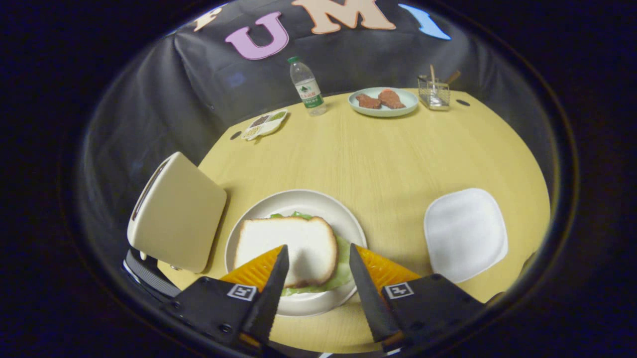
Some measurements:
At what distance from the camera does point (259, 245) appear?
Answer:
~7.5 in.
At what distance from the camera does point (312, 85) appear?
Answer:
~15.2 in.
At what distance from the camera does the round white plate at (293, 201) appear?
Answer:
~9.9 in.
